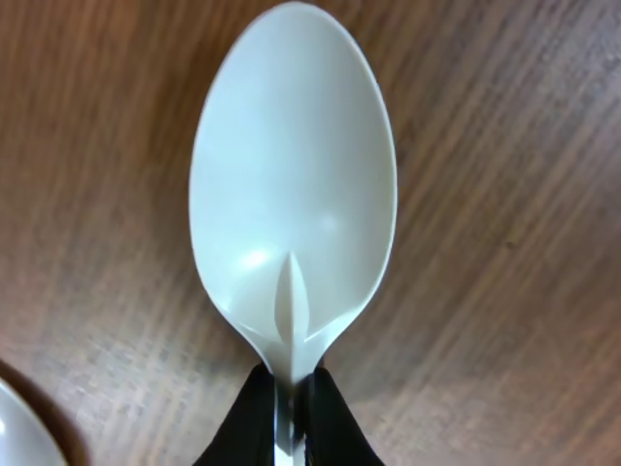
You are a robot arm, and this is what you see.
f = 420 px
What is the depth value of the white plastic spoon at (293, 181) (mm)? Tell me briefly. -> About 79 millimeters.
